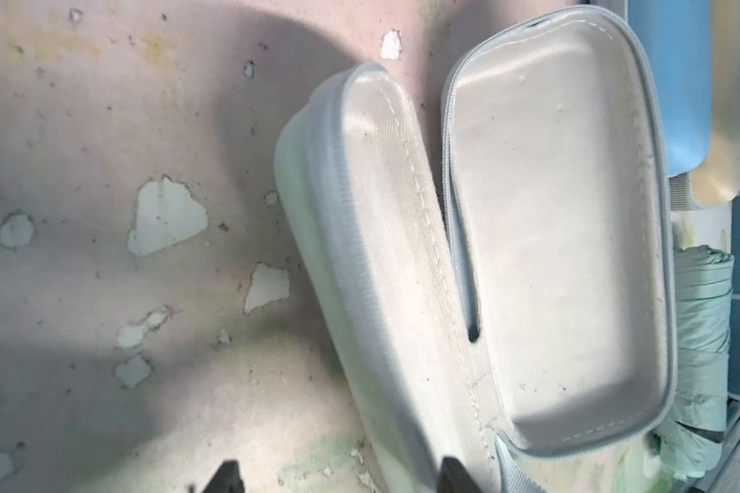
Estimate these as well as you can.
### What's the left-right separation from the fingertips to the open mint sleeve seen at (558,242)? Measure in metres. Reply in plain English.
The TCP must translate sideways to align with the open mint sleeve seen at (558,242), by 0.084 m to the right.

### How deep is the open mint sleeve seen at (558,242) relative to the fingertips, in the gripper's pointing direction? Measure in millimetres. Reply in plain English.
Along where the gripper points, the separation between its tips and the open mint sleeve seen at (558,242) is 79 mm.

